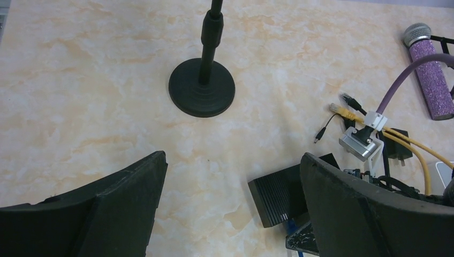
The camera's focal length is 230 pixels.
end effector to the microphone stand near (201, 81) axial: 21.1 centimeters
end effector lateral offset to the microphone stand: left 4.7 centimeters
